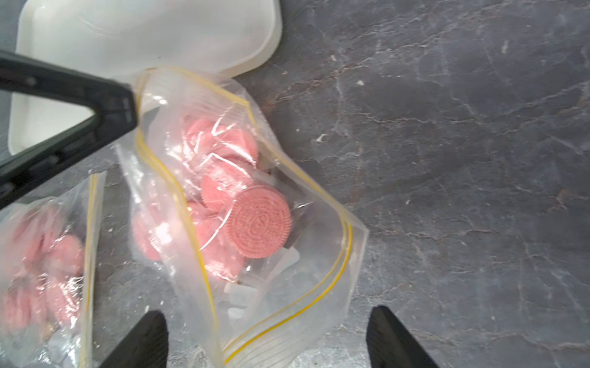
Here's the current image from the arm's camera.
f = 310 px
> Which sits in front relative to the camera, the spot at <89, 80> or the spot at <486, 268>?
The spot at <89, 80>, I think.
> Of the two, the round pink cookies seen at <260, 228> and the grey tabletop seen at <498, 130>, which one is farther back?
The grey tabletop, it's more distant.
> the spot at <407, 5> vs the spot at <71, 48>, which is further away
The farther one is the spot at <71, 48>.
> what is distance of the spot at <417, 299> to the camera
Somewhere near 8.1 in.
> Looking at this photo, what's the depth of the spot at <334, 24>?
The spot at <334, 24> sits about 9.6 in away.
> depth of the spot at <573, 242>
That's 7.2 in.
